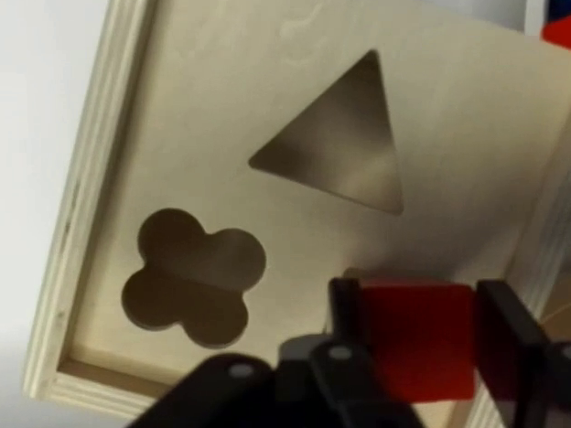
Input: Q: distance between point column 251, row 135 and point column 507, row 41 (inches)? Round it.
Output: Somewhere around 3 in.
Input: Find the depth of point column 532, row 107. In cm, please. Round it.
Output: The camera is 19 cm from point column 532, row 107.
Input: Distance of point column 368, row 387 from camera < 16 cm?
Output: yep
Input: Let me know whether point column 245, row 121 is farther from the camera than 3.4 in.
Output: yep
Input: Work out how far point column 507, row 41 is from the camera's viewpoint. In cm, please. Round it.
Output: Maybe 19 cm.
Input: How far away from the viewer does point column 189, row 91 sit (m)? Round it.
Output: The camera is 0.19 m from point column 189, row 91.
